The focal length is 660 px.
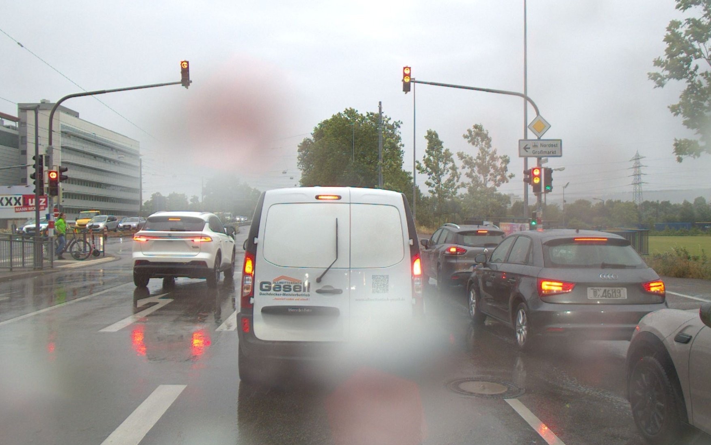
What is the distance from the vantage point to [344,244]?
227 inches

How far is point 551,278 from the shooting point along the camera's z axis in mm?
7564

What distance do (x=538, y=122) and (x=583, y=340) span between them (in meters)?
17.1

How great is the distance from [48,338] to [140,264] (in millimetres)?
10586

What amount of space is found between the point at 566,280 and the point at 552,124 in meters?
17.0

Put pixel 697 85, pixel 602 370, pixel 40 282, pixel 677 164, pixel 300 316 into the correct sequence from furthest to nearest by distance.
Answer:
pixel 677 164 → pixel 40 282 → pixel 697 85 → pixel 602 370 → pixel 300 316

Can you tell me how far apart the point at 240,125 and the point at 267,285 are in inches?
53.2

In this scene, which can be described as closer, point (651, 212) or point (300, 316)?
point (300, 316)

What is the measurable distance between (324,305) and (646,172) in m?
19.6

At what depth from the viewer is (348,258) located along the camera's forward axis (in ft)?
18.9

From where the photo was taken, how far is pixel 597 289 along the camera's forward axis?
730 centimetres

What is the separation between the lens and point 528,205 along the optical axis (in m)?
29.7

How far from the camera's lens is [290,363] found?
5.63 metres

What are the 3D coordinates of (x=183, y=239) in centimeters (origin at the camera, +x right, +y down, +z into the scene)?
(-370, 34, 1406)

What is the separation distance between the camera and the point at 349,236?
18.9 feet

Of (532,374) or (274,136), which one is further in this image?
(532,374)

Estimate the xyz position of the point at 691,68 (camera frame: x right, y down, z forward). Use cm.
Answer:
(868, -379, 1698)

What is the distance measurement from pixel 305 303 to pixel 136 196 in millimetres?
9467

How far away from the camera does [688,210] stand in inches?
856

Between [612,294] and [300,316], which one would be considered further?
[612,294]

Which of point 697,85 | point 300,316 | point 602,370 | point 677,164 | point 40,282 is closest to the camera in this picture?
point 300,316

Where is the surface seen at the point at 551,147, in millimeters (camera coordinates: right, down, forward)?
(6930, -2540, 23199)

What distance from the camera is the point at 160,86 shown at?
74.5 feet
